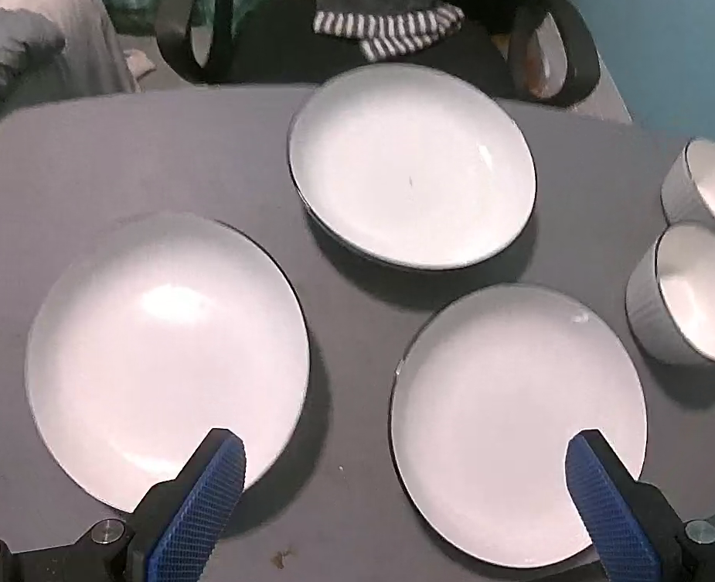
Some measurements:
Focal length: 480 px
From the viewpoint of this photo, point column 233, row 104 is 30.8 cm away.
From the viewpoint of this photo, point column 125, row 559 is 6.6 cm away.
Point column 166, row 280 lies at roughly 24.3 cm from the camera.
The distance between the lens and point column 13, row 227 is 25.9 cm.
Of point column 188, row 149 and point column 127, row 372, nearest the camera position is point column 127, row 372.
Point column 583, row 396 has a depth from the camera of 25.5 cm.
